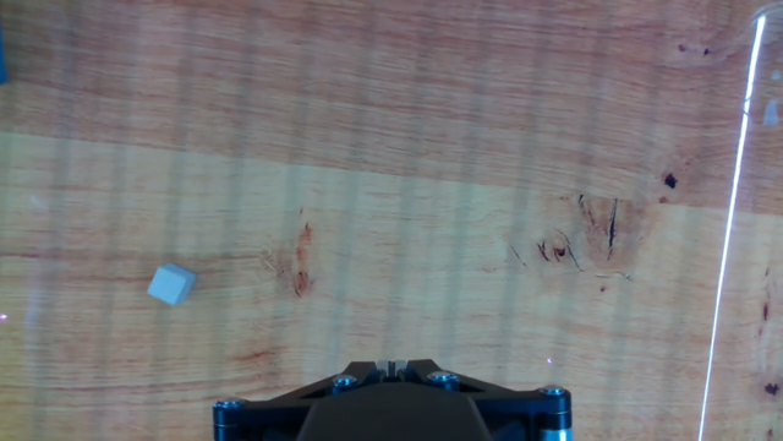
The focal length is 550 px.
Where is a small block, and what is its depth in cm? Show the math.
Pixel: (173, 281)
Edges: (154, 275), (188, 292)
Apparent size = sqrt((188 - 154)**2 + (292 - 275)**2) = 38 px
Real size ~ 2.5 cm
Depth = focal length * real size / apparent size = 550 * 2.5 / 38 = 36.2 cm
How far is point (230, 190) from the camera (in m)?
0.388
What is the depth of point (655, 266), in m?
0.393
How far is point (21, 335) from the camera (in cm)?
39.0
